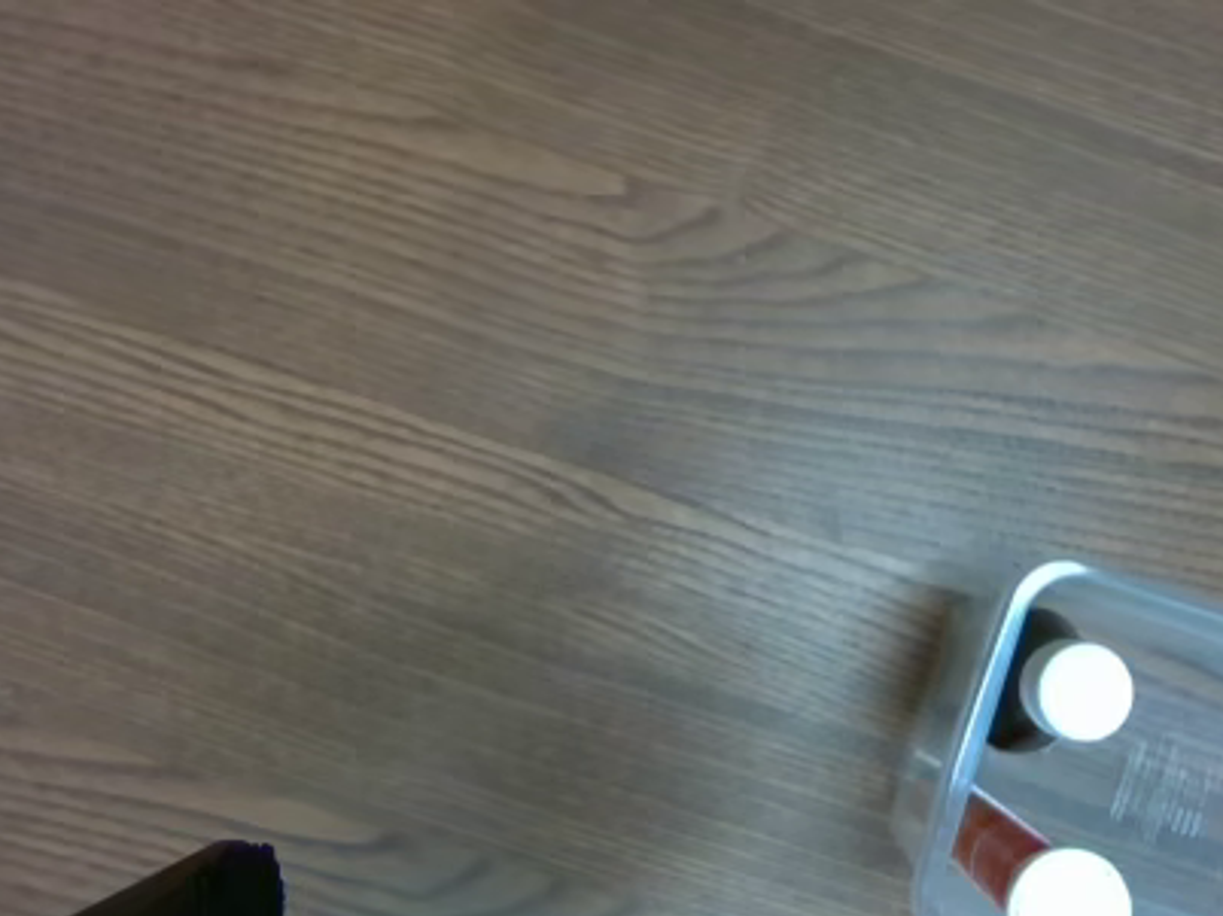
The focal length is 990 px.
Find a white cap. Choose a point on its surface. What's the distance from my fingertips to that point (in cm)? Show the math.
Where the fingertips would meet: pixel (739, 900), depth ≈ 9.5 cm
White cap: pixel (1066, 893), depth ≈ 26.7 cm
Forward = object depth − fingertip depth = 26.7 − 9.5 = 17.2 cm
Right of the fingertips ≈ 8.7 cm
Down from the fingertips ≈ 5.9 cm
Straight-line distance = √(forward² + right² + down²) = √(17.2² + 8.7² + 5.9²) = 20.2 cm
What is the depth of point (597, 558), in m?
0.402
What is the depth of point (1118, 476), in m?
0.420
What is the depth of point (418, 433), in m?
0.399
